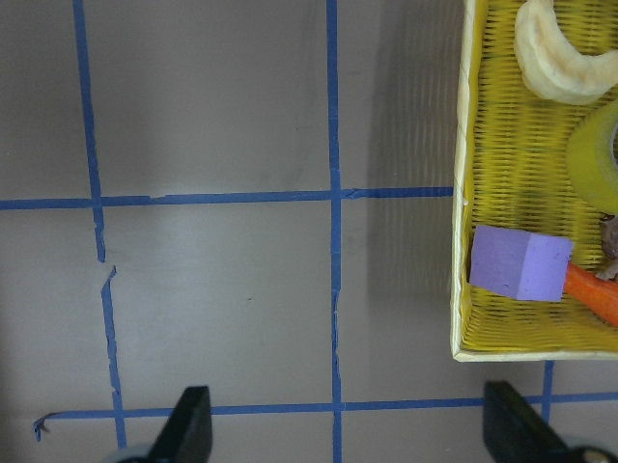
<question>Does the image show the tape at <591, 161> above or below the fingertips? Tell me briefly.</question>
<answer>The tape at <591, 161> appears above the fingertips in the image.</answer>
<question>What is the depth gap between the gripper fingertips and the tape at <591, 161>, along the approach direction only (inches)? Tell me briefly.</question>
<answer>Approximately 10.2 inches.</answer>
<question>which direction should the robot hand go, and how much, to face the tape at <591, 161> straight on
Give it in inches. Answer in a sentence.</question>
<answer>Go 9.5 inches right and 3.7 inches up.</answer>
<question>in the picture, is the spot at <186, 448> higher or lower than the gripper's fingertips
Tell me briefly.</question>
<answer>The spot at <186, 448> is lower in the picture.</answer>
